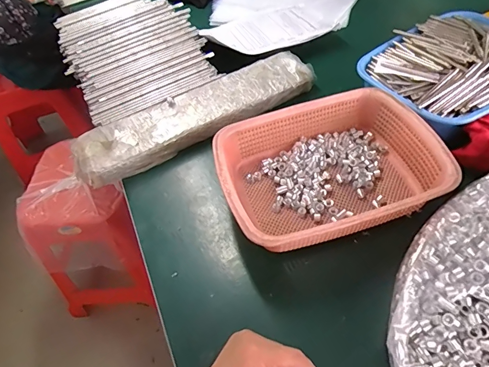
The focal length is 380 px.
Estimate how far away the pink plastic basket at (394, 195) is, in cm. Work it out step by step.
Opposite edges: (226, 201), (440, 138)
True size ≈ 32.4 cm
Size in pixels = √((440 − 226)² + (201 − 138)²) = 223 px
Distance = focal length × true size / size in pixels = 380 × 32.4 / 223 = 55.2 cm
